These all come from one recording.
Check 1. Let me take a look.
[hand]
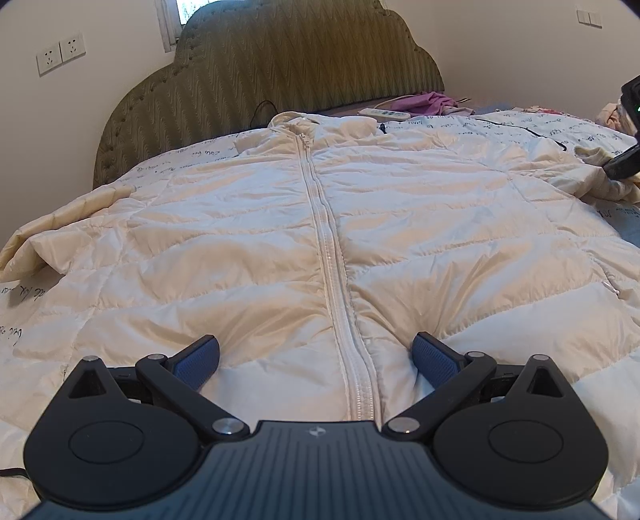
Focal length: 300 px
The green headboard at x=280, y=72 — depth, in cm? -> 96.1 cm
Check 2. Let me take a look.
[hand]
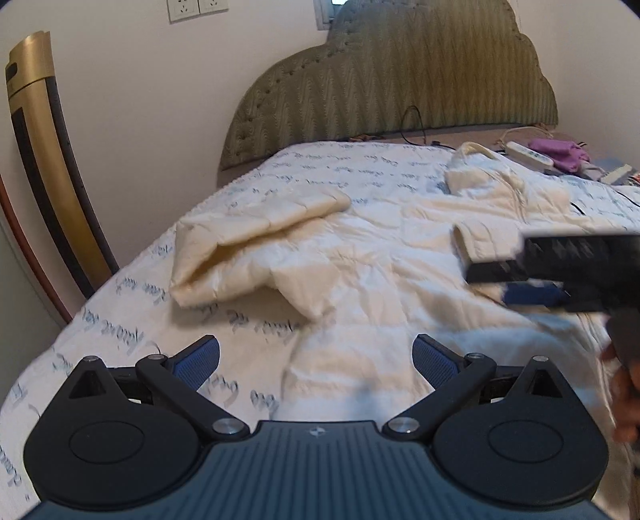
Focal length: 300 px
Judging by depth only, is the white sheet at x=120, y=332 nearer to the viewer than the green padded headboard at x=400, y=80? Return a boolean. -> True
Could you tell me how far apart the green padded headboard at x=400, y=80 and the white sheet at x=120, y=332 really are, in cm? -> 103.4 cm
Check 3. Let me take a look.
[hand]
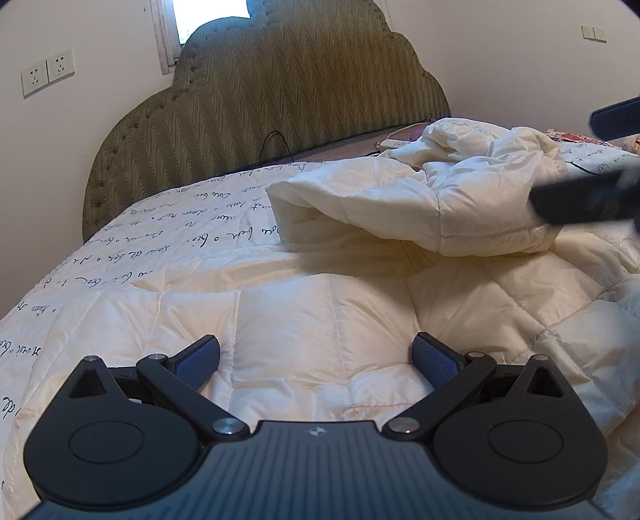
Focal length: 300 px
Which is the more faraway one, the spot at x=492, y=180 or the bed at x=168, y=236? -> The bed at x=168, y=236
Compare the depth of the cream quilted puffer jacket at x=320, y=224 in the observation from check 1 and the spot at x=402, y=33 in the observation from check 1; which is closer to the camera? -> The cream quilted puffer jacket at x=320, y=224 in the observation from check 1
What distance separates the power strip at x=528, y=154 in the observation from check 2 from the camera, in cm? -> 69.9 cm
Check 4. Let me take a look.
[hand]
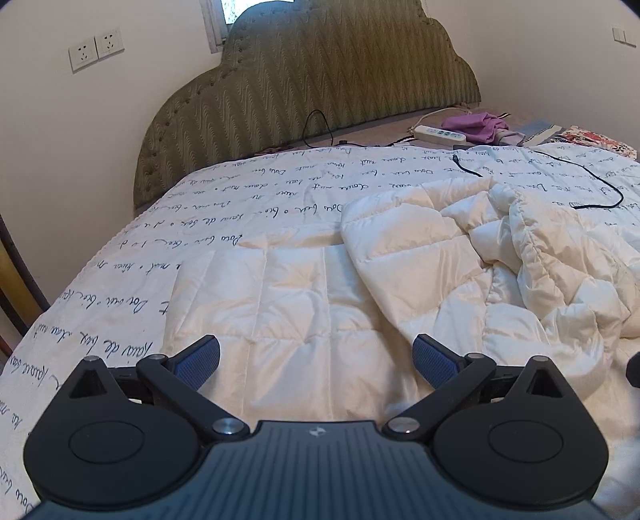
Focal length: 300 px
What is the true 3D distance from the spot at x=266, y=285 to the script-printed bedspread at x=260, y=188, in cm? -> 33.2 cm
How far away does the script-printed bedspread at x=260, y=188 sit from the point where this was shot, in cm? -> 51.1 cm
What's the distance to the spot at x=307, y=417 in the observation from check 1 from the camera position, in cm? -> 9.5 cm
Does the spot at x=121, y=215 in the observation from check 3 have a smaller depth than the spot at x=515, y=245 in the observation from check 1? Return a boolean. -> False
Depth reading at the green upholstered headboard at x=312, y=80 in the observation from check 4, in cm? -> 91.2 cm
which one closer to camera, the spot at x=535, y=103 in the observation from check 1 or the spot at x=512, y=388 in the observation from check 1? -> The spot at x=512, y=388 in the observation from check 1
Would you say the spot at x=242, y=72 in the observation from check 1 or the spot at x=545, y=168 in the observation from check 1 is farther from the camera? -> The spot at x=242, y=72 in the observation from check 1
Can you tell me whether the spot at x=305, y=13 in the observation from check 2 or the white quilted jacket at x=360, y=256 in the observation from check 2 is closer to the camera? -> The white quilted jacket at x=360, y=256 in the observation from check 2
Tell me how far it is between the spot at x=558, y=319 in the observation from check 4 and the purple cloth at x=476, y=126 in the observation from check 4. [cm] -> 90.0 cm
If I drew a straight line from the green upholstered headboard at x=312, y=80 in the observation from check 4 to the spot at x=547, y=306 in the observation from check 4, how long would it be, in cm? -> 103.8 cm
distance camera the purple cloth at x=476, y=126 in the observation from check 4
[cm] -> 78.9 cm
